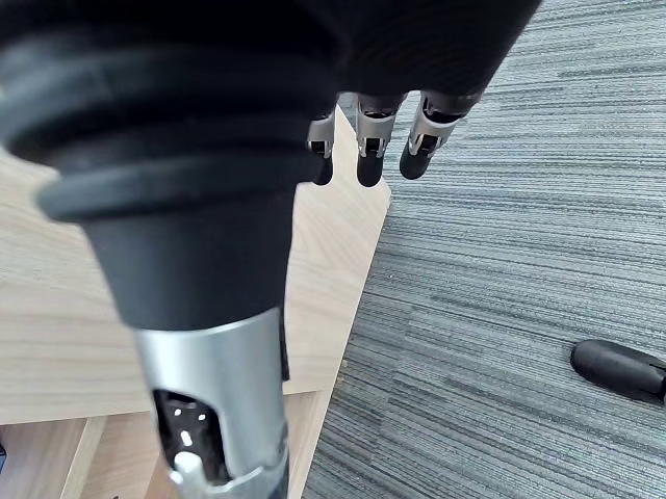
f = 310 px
From the camera's viewpoint, the closer of the surface at [130, 314] and the surface at [655, 403] is the surface at [130, 314].
The estimated depth of the grey striped carpet at pixel [500, 271] from the camera is 57.2 cm.
Of the surface at [377, 205] and the surface at [538, 446], the one sitting further away is the surface at [377, 205].
Given the surface at [602, 316] and the surface at [512, 131], the farther one from the lens is the surface at [512, 131].
